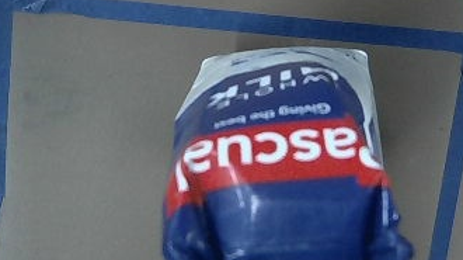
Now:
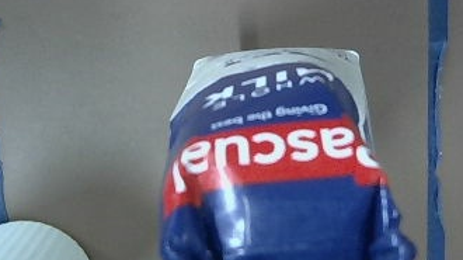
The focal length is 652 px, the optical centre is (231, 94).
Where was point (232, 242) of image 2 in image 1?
moved
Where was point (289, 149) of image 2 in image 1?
moved
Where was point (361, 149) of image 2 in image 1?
moved
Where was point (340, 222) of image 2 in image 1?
moved
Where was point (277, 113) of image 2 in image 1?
moved
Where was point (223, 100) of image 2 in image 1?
moved
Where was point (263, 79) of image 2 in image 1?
moved
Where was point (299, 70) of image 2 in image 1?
moved
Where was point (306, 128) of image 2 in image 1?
moved
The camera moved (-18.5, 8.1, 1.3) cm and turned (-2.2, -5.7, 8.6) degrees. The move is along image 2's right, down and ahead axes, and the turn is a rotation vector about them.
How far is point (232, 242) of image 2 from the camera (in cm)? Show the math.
Match in image 1: it moved, so can't triangulate
Depth ≈ 14.2 cm
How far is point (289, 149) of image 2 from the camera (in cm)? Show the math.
Match in image 1: it moved, so can't triangulate
Depth ≈ 14.8 cm
